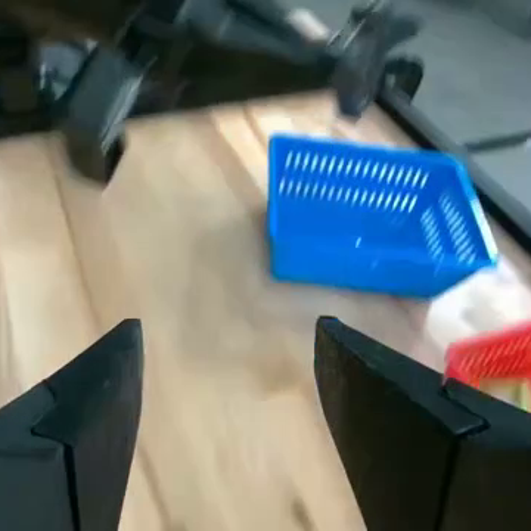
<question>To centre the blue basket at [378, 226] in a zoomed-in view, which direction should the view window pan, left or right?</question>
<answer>right</answer>
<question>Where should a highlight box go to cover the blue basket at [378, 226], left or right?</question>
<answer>right</answer>
